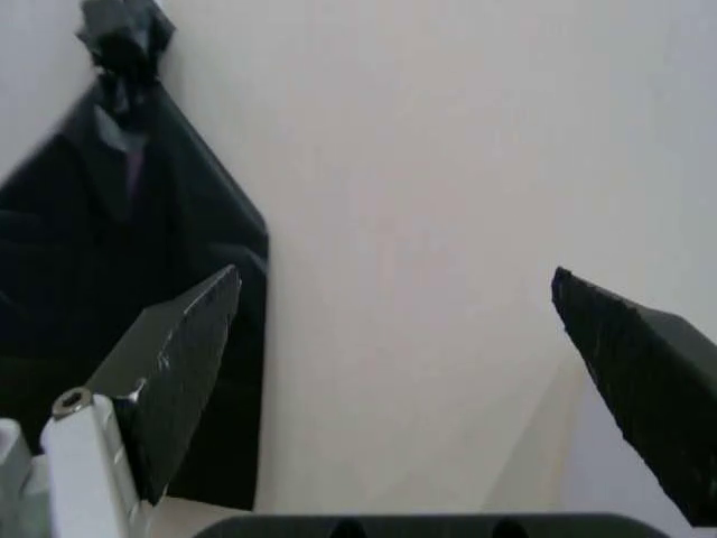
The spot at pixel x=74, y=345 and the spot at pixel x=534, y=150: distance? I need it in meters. Around 0.535 meters.
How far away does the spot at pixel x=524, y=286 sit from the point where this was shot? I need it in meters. 0.418 meters from the camera.
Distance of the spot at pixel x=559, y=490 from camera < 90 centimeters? yes
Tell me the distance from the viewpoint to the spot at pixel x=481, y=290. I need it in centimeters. That's 41.7 centimeters.
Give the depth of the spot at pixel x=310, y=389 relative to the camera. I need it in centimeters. Approximately 42.8 centimeters.
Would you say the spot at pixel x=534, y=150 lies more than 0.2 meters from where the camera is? yes
